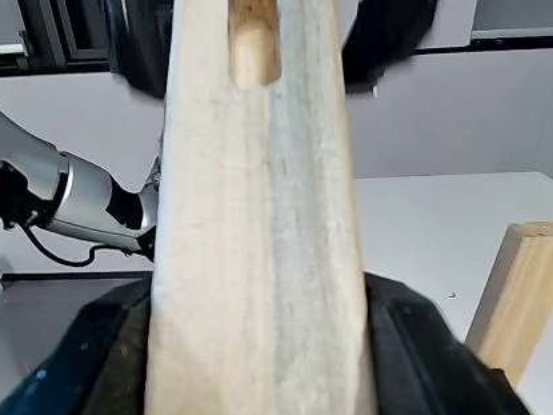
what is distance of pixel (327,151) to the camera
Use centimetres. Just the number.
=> 9.0
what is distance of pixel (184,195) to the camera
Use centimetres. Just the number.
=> 8.7
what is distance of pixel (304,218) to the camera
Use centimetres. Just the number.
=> 8.3
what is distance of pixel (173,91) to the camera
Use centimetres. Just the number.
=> 10.0
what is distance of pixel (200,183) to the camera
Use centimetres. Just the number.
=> 8.8
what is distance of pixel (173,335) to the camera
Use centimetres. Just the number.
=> 7.2
